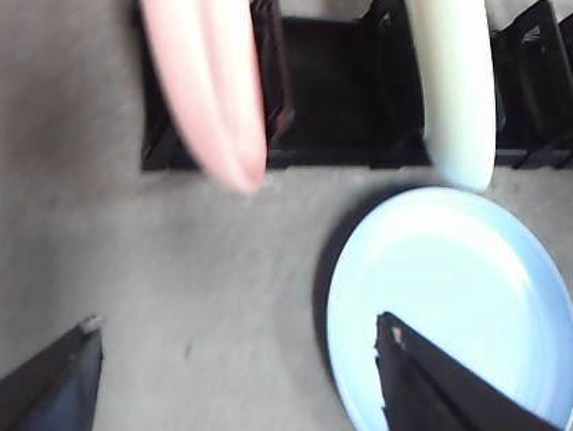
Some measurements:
[INFO] the surface at x=469, y=261 / the rack at x=341, y=99 distance: 15.2cm
[INFO] closer one (the surface at x=382, y=322, the surface at x=429, y=336): the surface at x=382, y=322
[INFO] the rack at x=341, y=99 depth: 46.3cm
[INFO] the surface at x=453, y=165 depth (from camera): 37.7cm
[INFO] viewer distance to the surface at x=274, y=158: 42.0cm
[INFO] range to the surface at x=276, y=264: 41.9cm
